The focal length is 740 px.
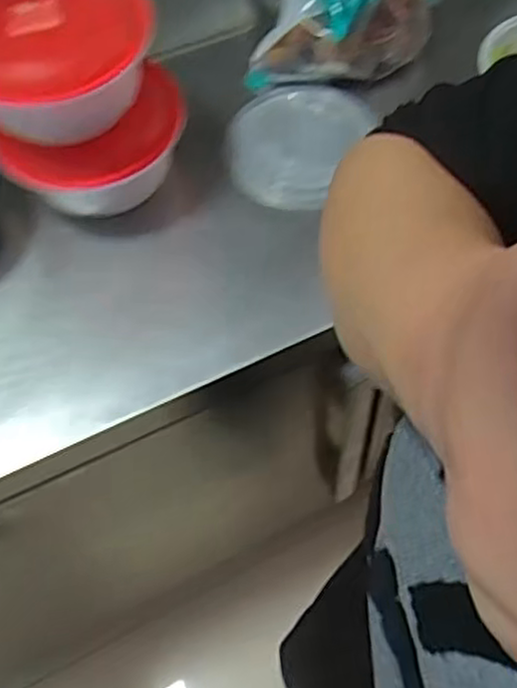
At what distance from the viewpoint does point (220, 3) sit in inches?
33.34

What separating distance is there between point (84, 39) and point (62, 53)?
0.022 metres

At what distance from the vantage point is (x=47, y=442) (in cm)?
65.9

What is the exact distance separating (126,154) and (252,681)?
1.049 metres

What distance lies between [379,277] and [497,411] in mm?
132

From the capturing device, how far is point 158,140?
27.41 inches

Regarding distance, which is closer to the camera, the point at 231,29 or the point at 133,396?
the point at 133,396

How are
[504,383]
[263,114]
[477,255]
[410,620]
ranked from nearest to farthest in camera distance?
[504,383]
[477,255]
[410,620]
[263,114]

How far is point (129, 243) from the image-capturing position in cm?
76.6

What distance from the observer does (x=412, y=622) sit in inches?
11.22

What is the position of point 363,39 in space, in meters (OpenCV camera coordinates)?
(0.112, -0.327, 0.772)

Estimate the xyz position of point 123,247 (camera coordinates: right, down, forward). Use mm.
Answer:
(-138, -100, 762)

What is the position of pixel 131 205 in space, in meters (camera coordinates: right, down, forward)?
(-0.129, -0.143, 0.760)

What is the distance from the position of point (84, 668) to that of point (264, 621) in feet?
1.102

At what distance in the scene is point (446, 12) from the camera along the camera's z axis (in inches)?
34.94

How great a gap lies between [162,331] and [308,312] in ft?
0.461

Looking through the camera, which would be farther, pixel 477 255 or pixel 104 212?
pixel 104 212

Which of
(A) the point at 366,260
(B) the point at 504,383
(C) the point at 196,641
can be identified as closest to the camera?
(B) the point at 504,383

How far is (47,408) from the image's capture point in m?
0.674

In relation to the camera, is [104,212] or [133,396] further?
[104,212]

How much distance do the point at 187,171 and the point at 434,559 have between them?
58.3 centimetres

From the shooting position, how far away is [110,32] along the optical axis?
2.039ft

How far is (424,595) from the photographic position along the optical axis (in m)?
0.281
